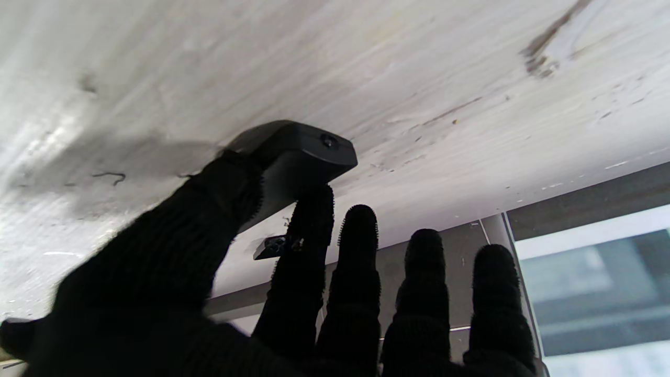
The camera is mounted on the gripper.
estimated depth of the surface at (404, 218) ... 11.3 inches.
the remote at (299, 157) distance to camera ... 3.9 inches.
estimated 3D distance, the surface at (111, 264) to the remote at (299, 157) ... 2.4 inches.
